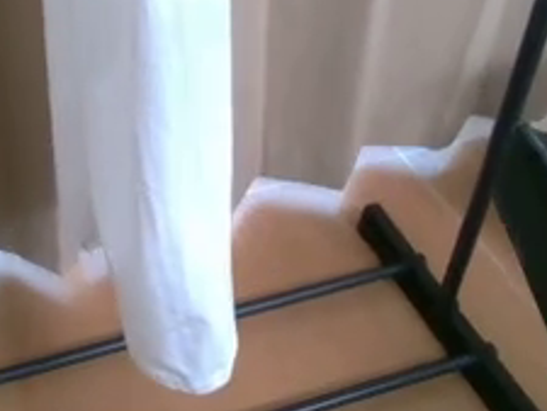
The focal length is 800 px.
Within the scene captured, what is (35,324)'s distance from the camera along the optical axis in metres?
1.073

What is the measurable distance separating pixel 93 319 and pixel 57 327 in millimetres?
51

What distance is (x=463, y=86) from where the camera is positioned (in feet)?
4.211

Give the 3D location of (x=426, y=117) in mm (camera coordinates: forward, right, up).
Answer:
(1325, 238, 141)

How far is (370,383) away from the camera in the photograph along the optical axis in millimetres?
1035

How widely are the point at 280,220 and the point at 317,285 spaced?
16.2 cm

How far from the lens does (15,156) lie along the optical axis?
1.000m

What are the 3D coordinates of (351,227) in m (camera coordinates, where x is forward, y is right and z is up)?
(1.265, 0.114, -0.033)

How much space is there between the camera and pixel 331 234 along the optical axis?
1.253 metres

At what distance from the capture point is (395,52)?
1242mm

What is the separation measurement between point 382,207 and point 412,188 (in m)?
0.109

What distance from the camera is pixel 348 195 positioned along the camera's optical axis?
131.4cm

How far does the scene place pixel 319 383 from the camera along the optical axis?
1044mm

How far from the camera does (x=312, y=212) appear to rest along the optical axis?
1.283 m

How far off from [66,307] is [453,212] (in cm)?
61.7

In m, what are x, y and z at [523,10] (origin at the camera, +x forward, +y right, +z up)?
(1.261, 0.368, 0.293)
